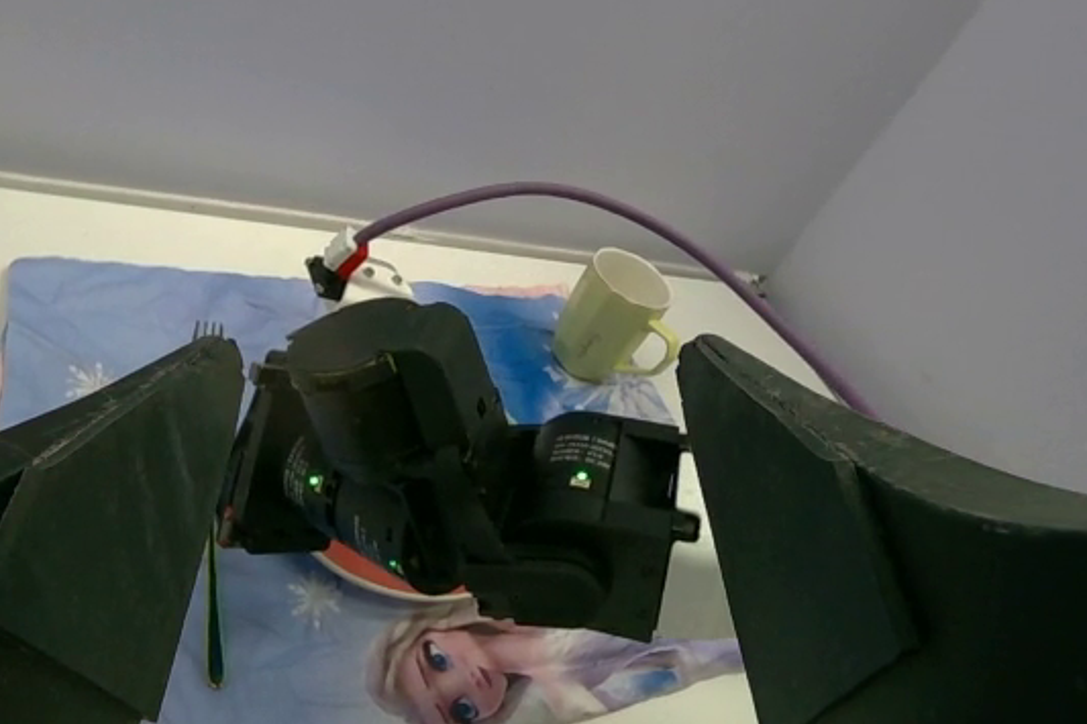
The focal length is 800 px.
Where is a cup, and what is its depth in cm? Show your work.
Position in the image: (618, 302)
Edge pixels: (604, 249), (619, 372)
Size in the image = sqrt((619 - 604)^2 + (372 - 249)^2) = 124 px
Actual size ≈ 11.6 cm
Depth = focal length * actual size / size in the image = 800 * 11.6 / 124 = 74.8 cm
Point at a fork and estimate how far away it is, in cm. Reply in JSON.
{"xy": [215, 633], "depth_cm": 44.0}
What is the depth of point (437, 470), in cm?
30.2
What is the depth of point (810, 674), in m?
0.092
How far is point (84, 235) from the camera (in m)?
0.647
